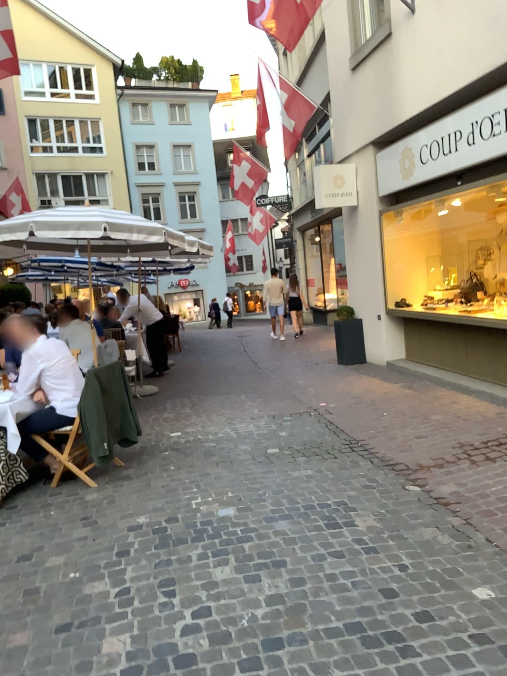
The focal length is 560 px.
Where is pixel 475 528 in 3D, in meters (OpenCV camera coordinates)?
(1.25, 1.11, 3.17)

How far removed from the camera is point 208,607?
8.20ft

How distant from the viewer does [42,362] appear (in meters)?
4.32

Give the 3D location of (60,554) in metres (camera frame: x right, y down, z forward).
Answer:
(-1.07, 1.25, 3.16)

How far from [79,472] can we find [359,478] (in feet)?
6.64

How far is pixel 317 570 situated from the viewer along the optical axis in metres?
2.75

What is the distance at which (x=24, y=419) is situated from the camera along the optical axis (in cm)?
420

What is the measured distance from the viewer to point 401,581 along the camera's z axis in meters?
2.62

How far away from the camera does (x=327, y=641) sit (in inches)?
87.4

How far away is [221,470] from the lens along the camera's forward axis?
431 cm

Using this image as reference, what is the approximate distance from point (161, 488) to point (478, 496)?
2.12 m

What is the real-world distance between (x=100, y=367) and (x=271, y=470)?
5.04ft

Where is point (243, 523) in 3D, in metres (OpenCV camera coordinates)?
(-0.06, 1.13, 3.32)

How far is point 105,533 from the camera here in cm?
336

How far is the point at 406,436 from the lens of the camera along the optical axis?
479 centimetres

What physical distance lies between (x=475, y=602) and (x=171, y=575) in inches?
55.3

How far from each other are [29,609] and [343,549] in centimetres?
156
